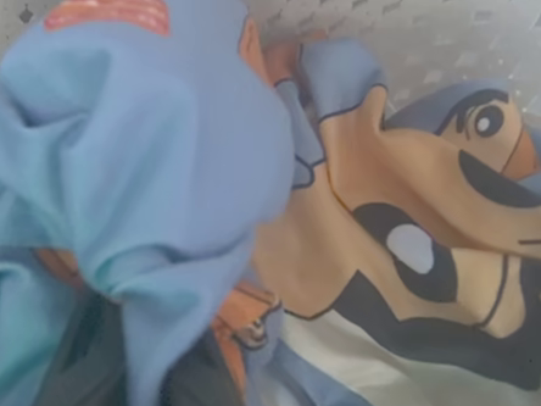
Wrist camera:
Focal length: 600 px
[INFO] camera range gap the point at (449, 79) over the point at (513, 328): 5.2cm
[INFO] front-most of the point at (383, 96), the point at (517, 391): the point at (517, 391)
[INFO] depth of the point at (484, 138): 18.0cm
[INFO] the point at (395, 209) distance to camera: 18.1cm
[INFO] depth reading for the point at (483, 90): 19.2cm
